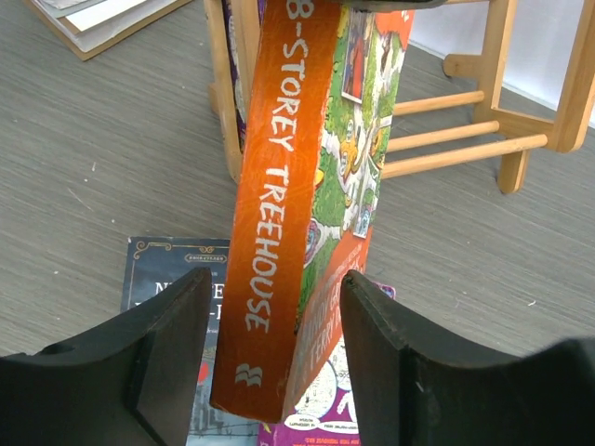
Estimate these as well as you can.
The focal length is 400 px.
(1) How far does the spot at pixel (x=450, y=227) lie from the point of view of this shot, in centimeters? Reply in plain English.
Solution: The spot at pixel (x=450, y=227) lies at roughly 50.0 cm from the camera.
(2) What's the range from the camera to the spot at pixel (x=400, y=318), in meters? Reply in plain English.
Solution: The spot at pixel (x=400, y=318) sits 0.094 m from the camera.
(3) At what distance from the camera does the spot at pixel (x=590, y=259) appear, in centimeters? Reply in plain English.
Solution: The distance from the camera to the spot at pixel (x=590, y=259) is 53.0 cm.
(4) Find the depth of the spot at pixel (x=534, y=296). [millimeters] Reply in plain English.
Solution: The spot at pixel (x=534, y=296) has a depth from the camera of 492 mm.
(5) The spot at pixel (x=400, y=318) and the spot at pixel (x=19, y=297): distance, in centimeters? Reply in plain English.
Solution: The vector from the spot at pixel (x=400, y=318) to the spot at pixel (x=19, y=297) has a length of 40.1 cm.
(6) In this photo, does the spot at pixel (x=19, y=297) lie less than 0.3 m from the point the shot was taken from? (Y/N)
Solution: N
